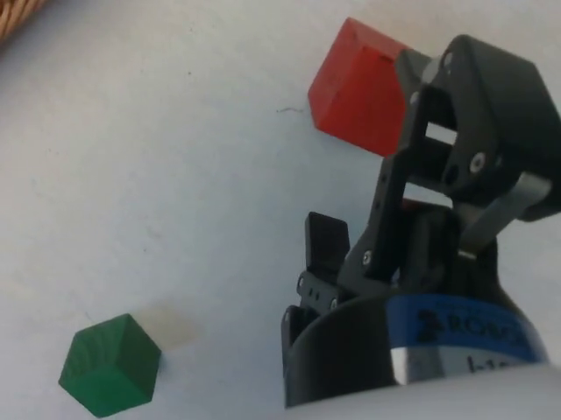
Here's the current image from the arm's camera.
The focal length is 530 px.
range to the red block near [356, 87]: 27 centimetres
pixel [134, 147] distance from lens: 34 centimetres
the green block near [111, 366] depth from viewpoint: 38 centimetres
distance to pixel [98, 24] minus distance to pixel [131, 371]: -10 centimetres
